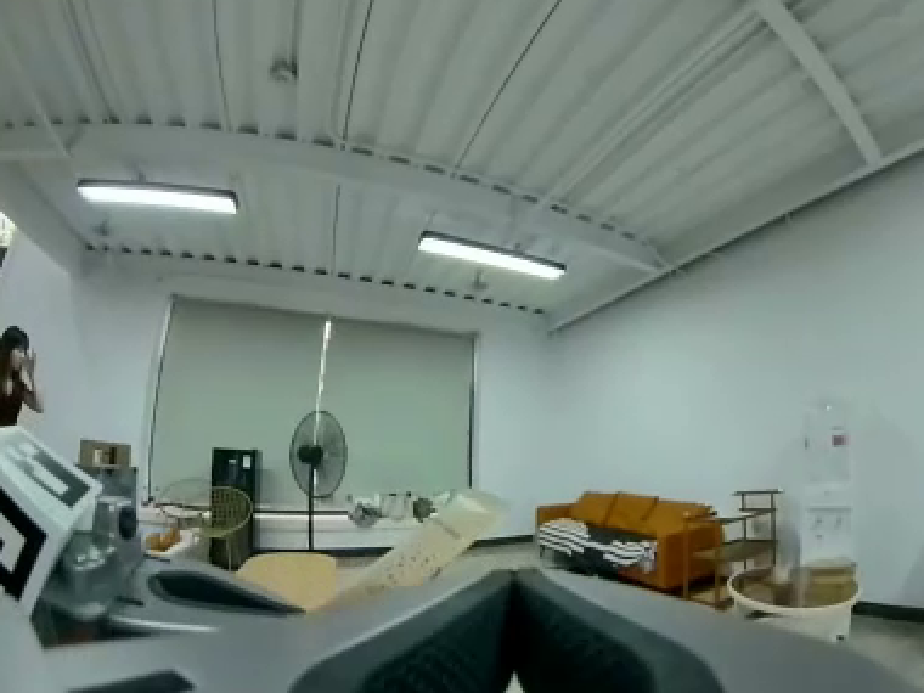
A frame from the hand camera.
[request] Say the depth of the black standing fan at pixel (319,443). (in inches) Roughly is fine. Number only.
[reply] 134
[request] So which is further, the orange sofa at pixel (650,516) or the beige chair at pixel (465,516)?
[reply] orange sofa
